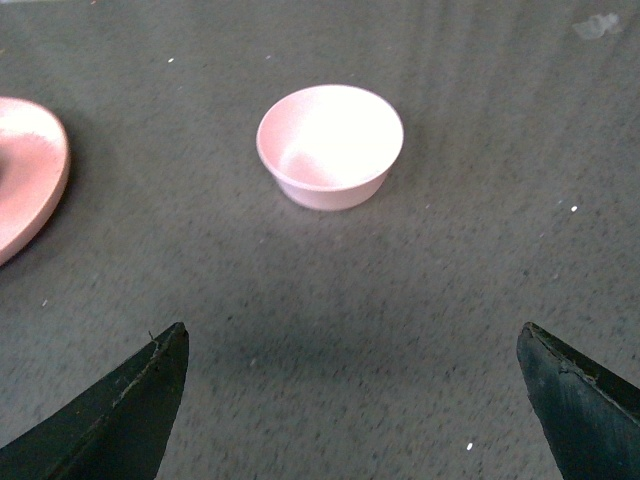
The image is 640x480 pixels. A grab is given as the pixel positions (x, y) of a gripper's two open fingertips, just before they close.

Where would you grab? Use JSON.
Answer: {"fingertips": [[241, 159], [322, 158]]}

